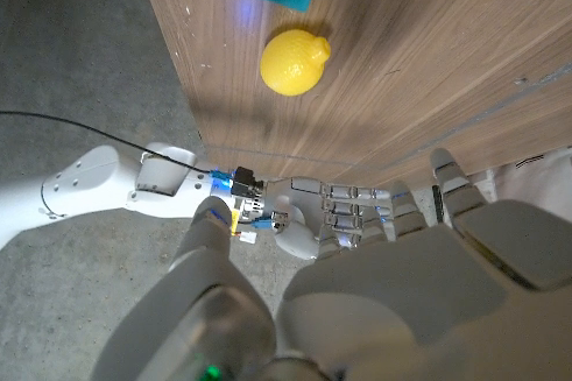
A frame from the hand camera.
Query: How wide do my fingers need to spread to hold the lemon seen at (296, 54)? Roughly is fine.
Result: 0.07 meters
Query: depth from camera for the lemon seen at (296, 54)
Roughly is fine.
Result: 0.26 meters
